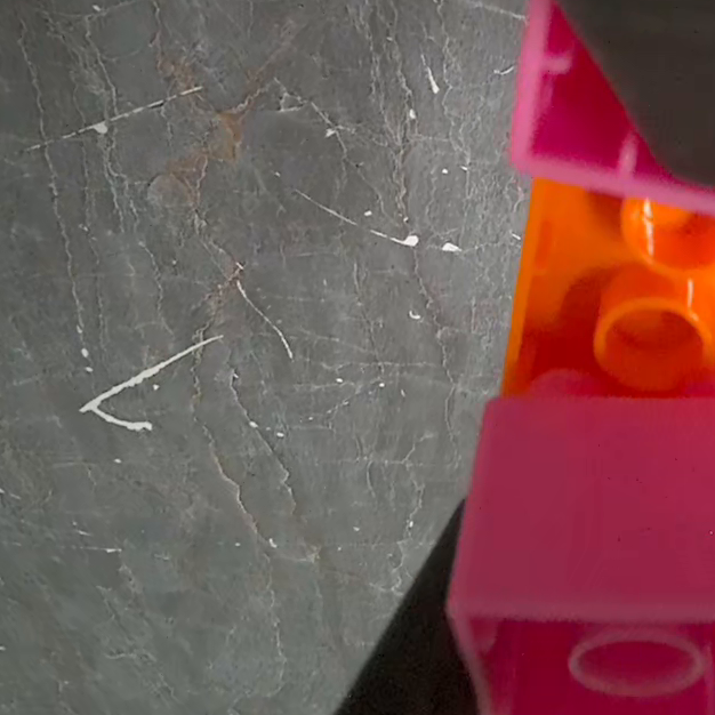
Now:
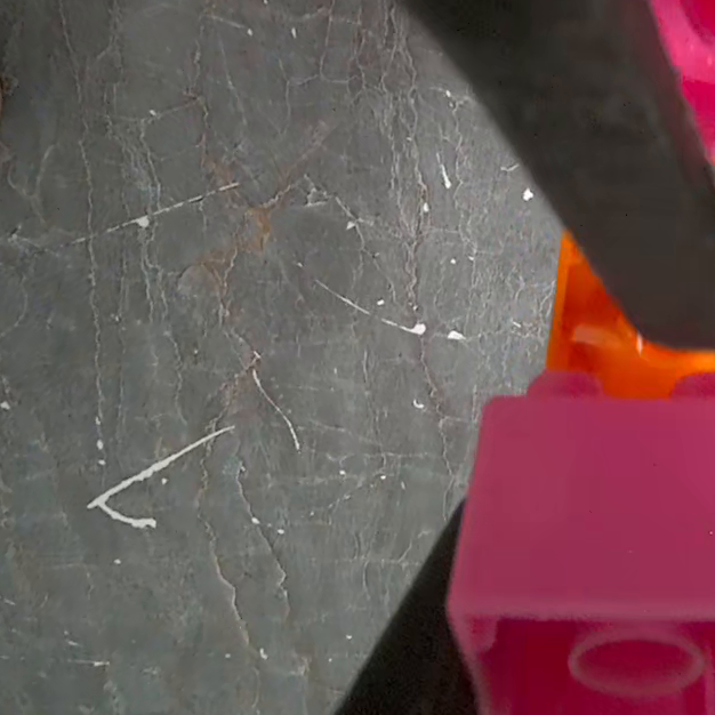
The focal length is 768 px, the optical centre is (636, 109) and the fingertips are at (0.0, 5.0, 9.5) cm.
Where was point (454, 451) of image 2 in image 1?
[454, 361]
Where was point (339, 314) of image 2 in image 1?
[324, 225]
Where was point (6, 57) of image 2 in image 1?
out of view
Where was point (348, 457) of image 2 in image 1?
[345, 365]
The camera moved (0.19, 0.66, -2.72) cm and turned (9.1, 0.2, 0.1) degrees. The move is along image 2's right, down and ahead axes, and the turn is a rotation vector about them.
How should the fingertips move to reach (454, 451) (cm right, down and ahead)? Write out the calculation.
Match in image 1: (454, 361)
Lens distortion: small, but non-square pixels can throw off triangulation
Depth by eye ~ 26.8 cm
Right of the camera ~ -6.4 cm
Down from the camera ~ 11.2 cm
From the fingertips = (right, down, depth) - fingertips = (-6.4, 11.2, 26.8) - (0.0, 5.0, 9.5) = (-6.4, 6.2, 17.3) cm
Would closing now pinch that exact spot? no
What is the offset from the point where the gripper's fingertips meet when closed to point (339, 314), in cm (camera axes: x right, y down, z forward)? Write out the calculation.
Match in image 1: (324, 225)
Lens distortion: small, but non-square pixels can throw off triangulation
Depth by eye ~ 25.2 cm
Right of the camera ~ -9.7 cm
Down from the camera ~ 6.3 cm
From the fingertips = (right, down, depth) - fingertips = (-9.7, 6.3, 25.2) - (0.0, 5.0, 9.5) = (-9.7, 1.3, 15.7) cm
Would closing now pinch that exact spot? no
